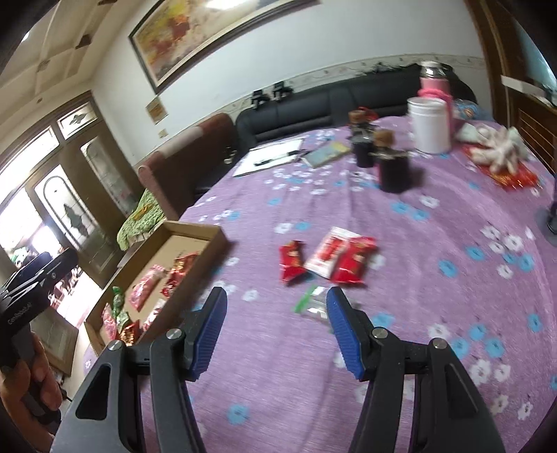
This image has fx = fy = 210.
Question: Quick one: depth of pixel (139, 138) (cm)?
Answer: 233.0 centimetres or so.

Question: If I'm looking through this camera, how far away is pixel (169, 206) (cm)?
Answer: 132.6 centimetres, roughly.

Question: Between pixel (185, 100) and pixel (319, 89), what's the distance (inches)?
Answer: That's roughly 55.5 inches.

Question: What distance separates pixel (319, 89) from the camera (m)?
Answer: Somewhere near 1.237 metres.

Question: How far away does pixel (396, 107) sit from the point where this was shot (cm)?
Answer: I'd estimate 102.9 centimetres.

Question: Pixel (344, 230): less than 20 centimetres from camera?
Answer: no

